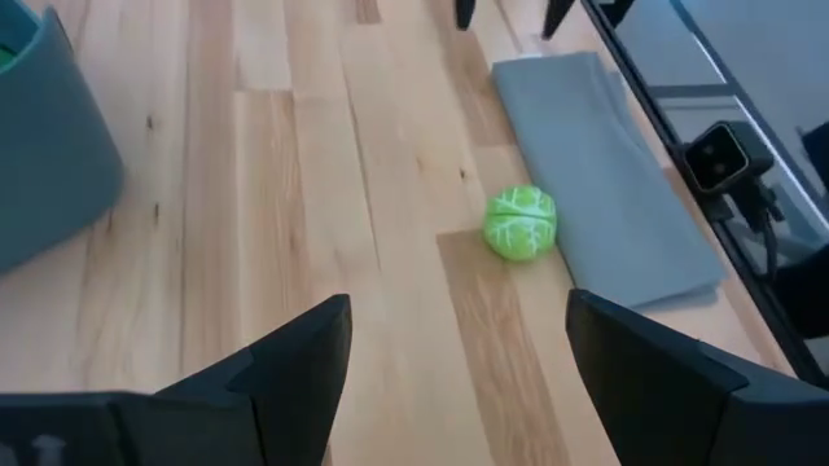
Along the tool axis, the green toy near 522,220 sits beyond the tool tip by 6 in.
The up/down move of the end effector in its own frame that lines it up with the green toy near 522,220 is 1 in down.
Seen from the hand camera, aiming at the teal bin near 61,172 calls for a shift up.
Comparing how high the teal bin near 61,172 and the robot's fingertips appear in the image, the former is higher.
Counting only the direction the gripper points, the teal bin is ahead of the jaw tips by 5 in.
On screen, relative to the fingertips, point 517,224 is higher.
